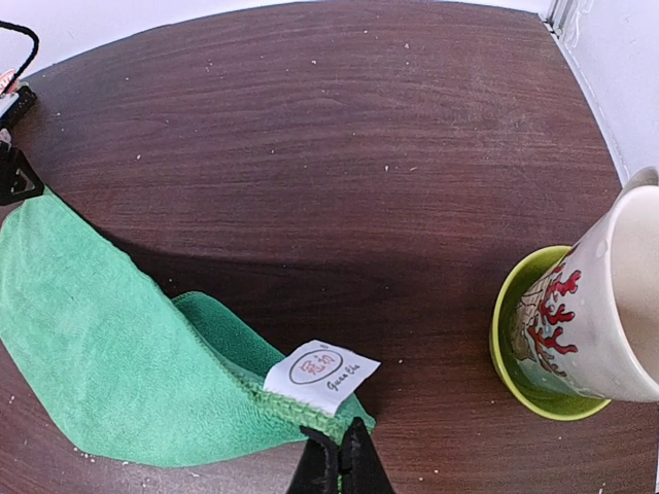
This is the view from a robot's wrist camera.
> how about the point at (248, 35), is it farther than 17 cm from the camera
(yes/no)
Yes.
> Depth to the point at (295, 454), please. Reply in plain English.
Roughly 21 cm.
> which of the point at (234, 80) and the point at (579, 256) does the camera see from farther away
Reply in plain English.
That would be the point at (234, 80).
